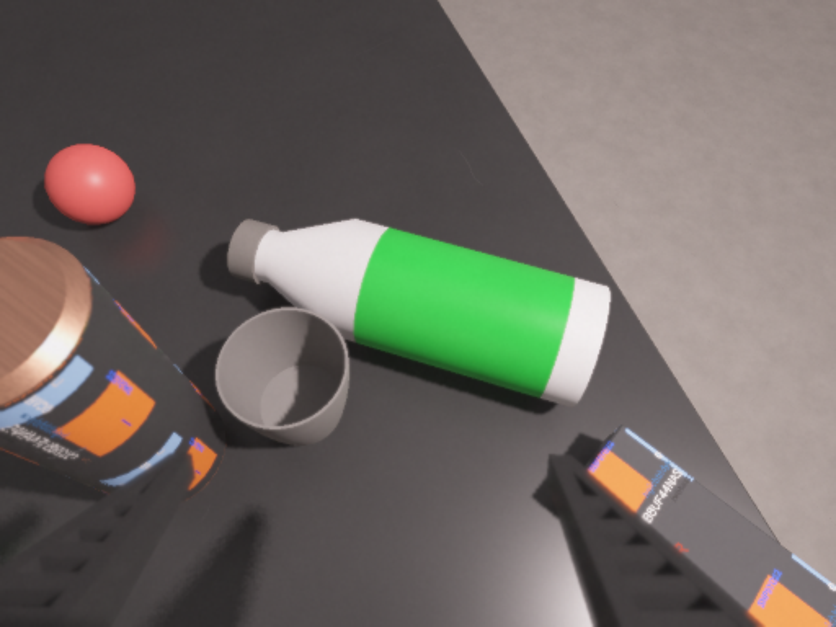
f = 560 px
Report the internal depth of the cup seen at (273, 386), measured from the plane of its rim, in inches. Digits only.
1.7

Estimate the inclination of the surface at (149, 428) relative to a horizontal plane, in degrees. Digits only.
90

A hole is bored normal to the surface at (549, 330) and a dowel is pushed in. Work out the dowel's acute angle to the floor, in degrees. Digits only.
65

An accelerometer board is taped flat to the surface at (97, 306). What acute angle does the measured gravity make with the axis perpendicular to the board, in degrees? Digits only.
89

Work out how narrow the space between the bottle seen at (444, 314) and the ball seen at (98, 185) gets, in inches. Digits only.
3.2

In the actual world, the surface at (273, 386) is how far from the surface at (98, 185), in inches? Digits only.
5.6

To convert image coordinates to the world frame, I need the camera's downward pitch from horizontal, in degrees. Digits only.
61

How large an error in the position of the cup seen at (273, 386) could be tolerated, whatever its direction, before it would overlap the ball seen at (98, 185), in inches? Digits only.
5.0

